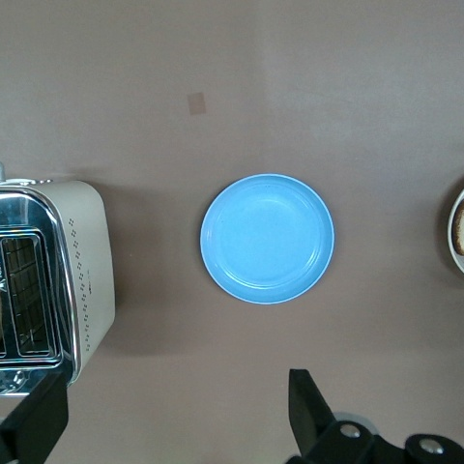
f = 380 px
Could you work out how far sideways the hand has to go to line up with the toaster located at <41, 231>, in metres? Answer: Left by 0.165 m.
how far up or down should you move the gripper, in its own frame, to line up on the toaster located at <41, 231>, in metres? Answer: Up by 0.046 m.
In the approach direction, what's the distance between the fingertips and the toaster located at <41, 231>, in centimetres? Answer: Approx. 24.1 cm.
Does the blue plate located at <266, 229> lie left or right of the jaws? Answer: Right.
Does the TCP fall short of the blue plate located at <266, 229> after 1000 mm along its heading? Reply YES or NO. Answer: NO.
